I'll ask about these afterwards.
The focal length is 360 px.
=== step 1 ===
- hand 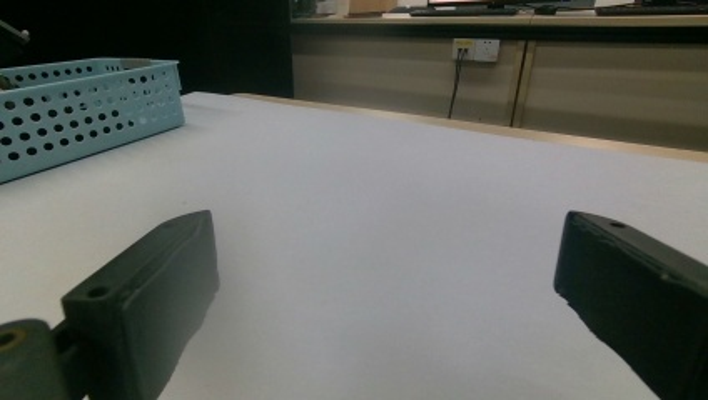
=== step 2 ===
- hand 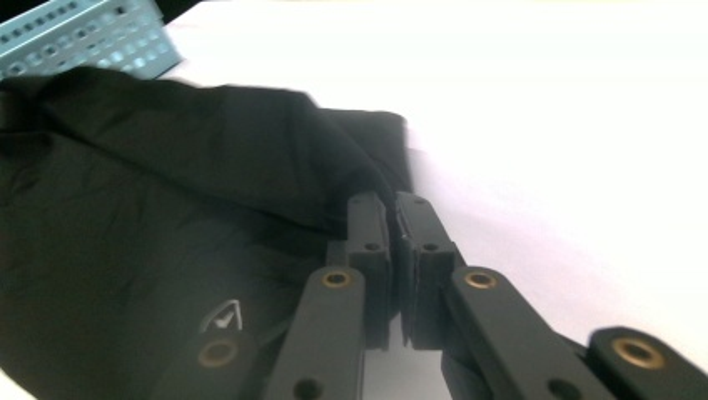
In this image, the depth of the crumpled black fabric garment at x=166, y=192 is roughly 188 millimetres.
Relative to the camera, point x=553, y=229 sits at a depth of 160 millimetres.
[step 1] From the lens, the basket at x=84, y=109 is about 392 millimetres away.
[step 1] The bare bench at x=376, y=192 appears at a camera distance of 319 millimetres.
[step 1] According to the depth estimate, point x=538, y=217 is 276 millimetres from the camera.
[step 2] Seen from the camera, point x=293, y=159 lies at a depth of 176 millimetres.
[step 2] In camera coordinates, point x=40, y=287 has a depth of 173 millimetres.
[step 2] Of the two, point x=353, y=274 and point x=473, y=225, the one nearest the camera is point x=353, y=274.
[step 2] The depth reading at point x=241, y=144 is 188 millimetres.
